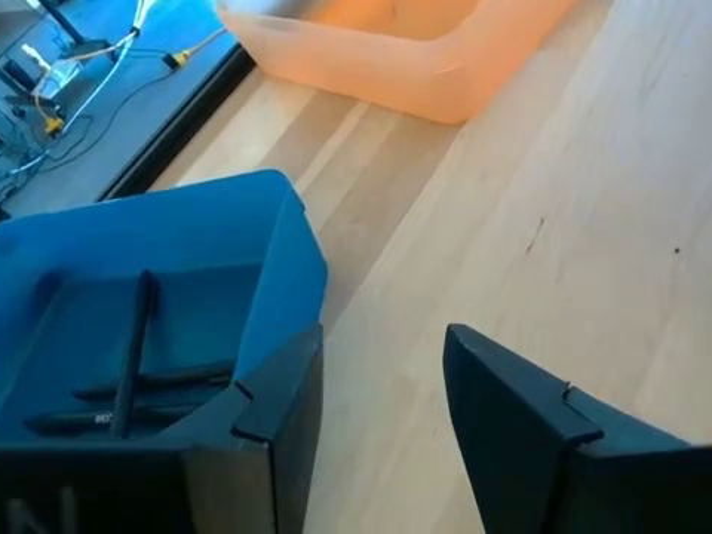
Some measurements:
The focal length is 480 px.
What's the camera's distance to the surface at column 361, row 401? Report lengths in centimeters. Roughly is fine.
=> 23 centimeters
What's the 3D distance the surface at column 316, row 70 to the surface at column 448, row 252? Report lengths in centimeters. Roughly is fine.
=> 20 centimeters
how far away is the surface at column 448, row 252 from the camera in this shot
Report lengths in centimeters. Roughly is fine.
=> 26 centimeters
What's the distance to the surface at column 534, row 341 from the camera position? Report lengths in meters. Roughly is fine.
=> 0.22 meters
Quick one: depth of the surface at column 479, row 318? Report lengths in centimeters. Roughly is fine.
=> 24 centimeters
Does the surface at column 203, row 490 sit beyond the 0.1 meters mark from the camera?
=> No
